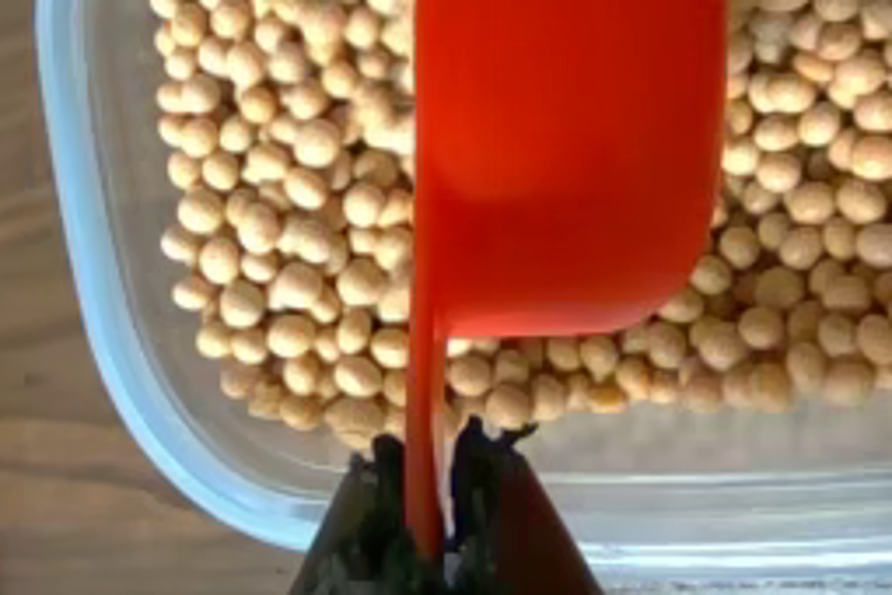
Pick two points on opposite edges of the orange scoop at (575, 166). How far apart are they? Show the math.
Physical span ≈ 3.0 cm
Edges: (412, 162), (717, 170)
Span in the image = sqrt((717 - 412)^2 + (170 - 162)^2) = 305 px
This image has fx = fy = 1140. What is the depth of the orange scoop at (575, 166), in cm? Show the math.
Distance from the camera = focal length * physical span / span in the image = 1140 * 3.0 / 305 = 11.2 cm
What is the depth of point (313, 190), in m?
0.175
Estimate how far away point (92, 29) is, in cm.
17.7
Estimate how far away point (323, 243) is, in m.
0.174
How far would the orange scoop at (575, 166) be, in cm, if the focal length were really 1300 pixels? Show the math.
Distance from the camera = focal length * physical span / span in the image = 1300 * 3.0 / 305 = 12.8 cm
